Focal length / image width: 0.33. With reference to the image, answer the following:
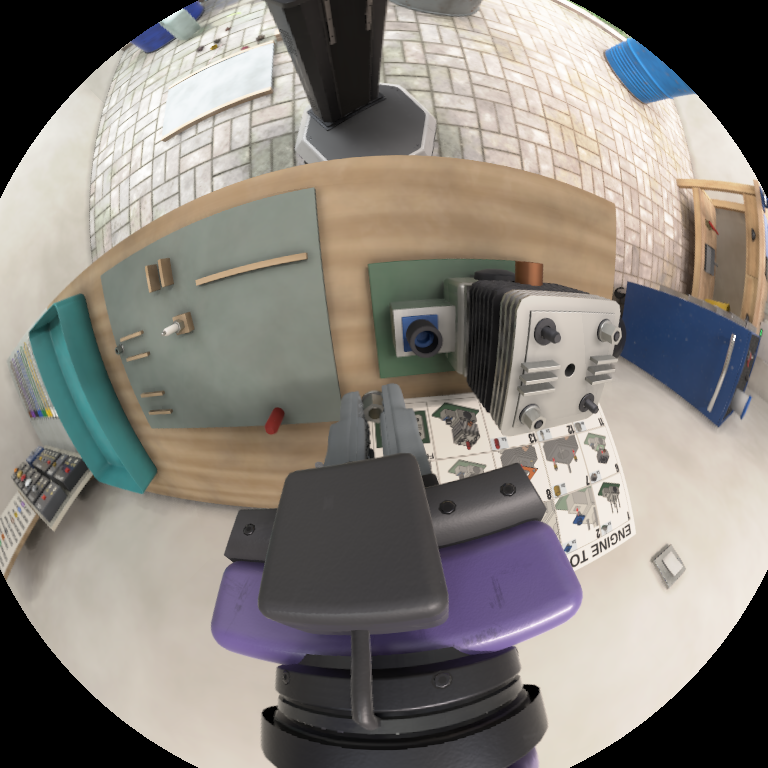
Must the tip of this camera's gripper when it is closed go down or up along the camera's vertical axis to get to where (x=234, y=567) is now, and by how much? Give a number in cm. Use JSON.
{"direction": "down", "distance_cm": 3.8}

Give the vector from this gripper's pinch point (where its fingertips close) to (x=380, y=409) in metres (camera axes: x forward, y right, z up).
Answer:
(0.003, 0.003, -0.002)

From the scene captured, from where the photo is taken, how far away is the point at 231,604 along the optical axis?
0.041 metres

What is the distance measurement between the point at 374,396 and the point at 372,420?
0.015m

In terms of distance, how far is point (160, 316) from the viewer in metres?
0.276

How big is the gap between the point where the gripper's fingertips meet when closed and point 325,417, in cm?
23.4

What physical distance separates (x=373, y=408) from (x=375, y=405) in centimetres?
1.6

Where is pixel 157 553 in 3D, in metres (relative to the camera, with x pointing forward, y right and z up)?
(0.338, -0.533, -0.399)

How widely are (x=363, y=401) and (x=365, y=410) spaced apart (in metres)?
0.010

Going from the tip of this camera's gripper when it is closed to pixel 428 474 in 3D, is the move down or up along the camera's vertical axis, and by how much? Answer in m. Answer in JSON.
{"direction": "down", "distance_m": 0.017}

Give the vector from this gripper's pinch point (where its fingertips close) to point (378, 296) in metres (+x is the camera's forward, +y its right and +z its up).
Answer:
(0.135, -0.001, 0.118)

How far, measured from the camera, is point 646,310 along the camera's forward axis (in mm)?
836

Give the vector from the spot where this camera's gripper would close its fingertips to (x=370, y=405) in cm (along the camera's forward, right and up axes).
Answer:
(-0.8, -0.2, 0.2)

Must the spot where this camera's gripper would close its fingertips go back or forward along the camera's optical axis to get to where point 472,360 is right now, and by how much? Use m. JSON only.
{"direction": "forward", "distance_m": 0.078}

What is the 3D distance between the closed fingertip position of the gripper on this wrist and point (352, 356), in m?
0.194

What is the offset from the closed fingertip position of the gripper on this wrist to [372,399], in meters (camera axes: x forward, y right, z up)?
(-0.005, -0.001, 0.005)

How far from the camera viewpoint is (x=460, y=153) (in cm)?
77.7

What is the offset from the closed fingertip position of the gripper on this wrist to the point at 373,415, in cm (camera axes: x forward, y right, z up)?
(0.0, -0.1, -0.5)

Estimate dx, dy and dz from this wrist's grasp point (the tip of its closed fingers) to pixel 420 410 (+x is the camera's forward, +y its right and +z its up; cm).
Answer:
(20.3, 5.7, -2.3)

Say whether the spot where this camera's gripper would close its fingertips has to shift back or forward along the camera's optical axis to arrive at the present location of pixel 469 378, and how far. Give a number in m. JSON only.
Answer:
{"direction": "forward", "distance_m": 0.089}
